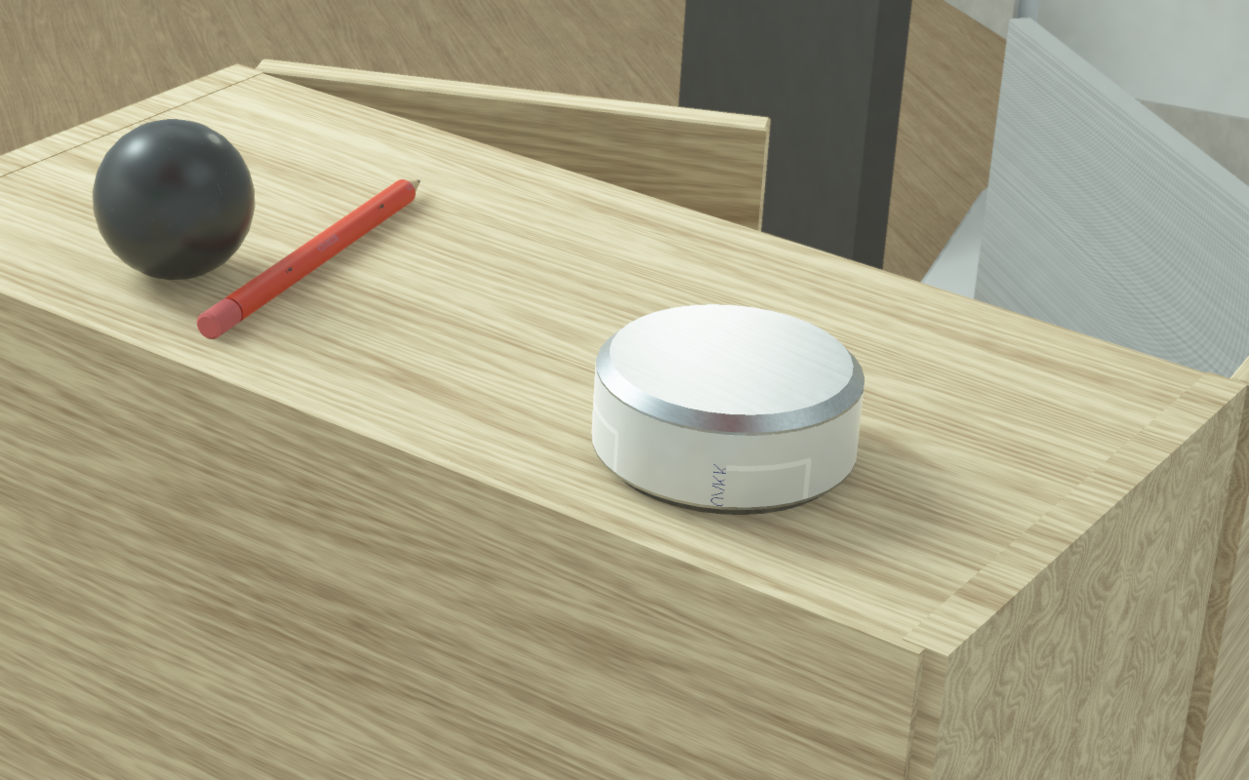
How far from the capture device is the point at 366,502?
0.865m

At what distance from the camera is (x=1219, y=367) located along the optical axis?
205.7 centimetres

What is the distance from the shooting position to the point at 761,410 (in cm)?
81.0

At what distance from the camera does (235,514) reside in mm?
904

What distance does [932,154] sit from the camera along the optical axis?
16.827 feet

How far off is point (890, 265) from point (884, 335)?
12.266ft

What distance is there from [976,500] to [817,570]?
0.071 metres

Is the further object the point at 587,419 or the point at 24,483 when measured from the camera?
the point at 24,483

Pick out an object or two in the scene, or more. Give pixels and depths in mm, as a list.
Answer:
- pen [304,259]: 952 mm
- ball [174,199]: 914 mm

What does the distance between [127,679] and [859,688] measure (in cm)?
31.7

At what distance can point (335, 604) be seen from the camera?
0.892 meters

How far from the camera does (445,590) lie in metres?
0.859

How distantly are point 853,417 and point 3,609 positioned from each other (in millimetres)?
355

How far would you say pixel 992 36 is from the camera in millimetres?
5753

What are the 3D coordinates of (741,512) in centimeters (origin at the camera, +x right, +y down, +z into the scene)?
(3.6, 3.8, 82.0)

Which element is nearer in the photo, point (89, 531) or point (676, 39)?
point (89, 531)

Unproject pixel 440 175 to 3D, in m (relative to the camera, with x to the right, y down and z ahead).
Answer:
(-0.072, -0.084, 1.048)

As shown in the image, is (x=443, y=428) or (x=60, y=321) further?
(x=60, y=321)
